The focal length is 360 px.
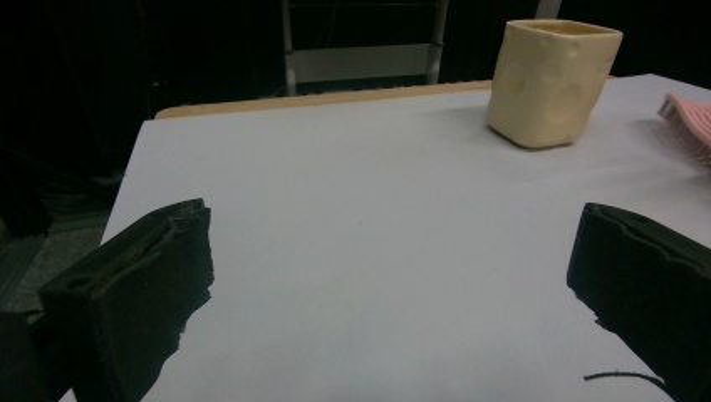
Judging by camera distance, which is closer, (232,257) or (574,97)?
(232,257)

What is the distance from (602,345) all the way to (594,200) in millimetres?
153

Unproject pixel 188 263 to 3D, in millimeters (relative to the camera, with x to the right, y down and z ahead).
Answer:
(-35, 13, 77)

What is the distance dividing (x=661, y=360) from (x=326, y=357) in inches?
5.51

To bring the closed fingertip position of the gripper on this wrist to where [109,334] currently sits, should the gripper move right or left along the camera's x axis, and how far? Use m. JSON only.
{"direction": "left", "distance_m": 0.049}

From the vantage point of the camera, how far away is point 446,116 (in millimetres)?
444

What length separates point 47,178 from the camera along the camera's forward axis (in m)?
1.146

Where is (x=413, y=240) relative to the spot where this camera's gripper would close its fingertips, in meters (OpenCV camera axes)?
(0.030, 0.021, 0.139)

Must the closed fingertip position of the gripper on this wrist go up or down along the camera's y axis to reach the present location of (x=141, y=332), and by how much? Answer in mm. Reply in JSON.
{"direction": "down", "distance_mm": 16}

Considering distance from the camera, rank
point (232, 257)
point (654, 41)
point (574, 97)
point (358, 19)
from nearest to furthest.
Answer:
point (232, 257) → point (574, 97) → point (654, 41) → point (358, 19)

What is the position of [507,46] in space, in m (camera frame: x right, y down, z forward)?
(0.152, -0.154, 0.358)

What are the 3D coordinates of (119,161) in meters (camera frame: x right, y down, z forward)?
(-0.803, -0.135, 1.237)

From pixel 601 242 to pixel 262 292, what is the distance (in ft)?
0.572

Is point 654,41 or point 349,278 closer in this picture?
point 349,278

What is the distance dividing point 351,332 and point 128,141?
4.295ft

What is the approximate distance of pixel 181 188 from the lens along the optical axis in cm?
29.6

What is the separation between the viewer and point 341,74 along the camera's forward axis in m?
1.797

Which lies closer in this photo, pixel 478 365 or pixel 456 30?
pixel 478 365

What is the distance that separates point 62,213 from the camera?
4.149 feet

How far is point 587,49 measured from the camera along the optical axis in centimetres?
31.5

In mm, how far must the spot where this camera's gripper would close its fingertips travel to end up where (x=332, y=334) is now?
101

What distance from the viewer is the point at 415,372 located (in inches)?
6.81

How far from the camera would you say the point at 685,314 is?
63mm

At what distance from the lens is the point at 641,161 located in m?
0.359

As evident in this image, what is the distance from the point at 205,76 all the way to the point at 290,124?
144.7cm

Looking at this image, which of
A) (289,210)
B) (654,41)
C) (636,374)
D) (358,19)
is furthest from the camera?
(358,19)

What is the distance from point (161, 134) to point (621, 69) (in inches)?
55.23
